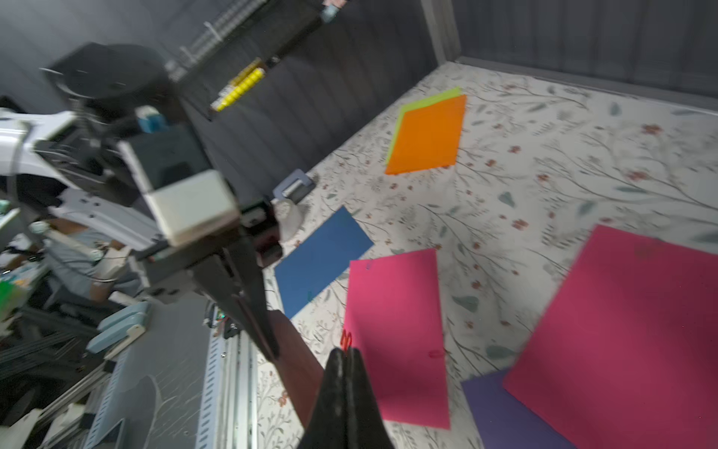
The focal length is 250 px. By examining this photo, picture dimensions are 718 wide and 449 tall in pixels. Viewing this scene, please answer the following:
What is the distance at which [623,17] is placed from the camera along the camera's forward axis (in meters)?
0.38

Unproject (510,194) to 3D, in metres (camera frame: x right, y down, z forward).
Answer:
(0.241, -0.036, 0.371)

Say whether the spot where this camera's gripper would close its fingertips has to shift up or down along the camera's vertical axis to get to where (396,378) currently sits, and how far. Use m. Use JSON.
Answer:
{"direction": "down", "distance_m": 0.132}

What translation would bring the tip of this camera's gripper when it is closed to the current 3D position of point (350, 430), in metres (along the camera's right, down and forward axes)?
(0.000, -0.003, -0.034)

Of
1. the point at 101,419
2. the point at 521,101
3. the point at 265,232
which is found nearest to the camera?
the point at 265,232

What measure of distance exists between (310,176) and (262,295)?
59.1 centimetres

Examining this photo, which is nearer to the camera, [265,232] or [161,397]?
[265,232]

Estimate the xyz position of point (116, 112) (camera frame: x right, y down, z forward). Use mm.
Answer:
(-153, -66, 166)

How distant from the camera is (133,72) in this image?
0.529ft

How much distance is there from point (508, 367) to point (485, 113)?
0.43 metres

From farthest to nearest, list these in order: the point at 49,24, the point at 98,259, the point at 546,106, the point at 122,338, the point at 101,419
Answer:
1. the point at 98,259
2. the point at 122,338
3. the point at 101,419
4. the point at 49,24
5. the point at 546,106

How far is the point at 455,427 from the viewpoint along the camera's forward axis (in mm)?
258

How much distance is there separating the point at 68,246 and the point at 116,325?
2.519 ft

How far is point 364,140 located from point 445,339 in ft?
1.70

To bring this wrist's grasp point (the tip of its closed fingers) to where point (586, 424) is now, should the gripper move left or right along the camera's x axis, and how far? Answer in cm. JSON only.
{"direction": "right", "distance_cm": 20.3}

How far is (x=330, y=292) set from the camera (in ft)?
1.47

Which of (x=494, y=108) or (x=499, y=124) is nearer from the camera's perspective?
(x=499, y=124)

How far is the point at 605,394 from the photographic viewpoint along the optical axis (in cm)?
21.7

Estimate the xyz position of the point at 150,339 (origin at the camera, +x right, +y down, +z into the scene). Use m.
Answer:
(-0.537, 0.305, 0.687)

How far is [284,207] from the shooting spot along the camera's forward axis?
0.62 metres

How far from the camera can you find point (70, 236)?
1.12 metres

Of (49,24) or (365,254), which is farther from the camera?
(49,24)

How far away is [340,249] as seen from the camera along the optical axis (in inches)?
19.61

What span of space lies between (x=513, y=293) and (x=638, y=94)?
0.33m

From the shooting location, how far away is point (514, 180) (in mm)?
382

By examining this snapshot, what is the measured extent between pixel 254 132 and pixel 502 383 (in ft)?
2.40

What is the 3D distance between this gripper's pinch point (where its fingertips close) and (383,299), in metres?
0.30
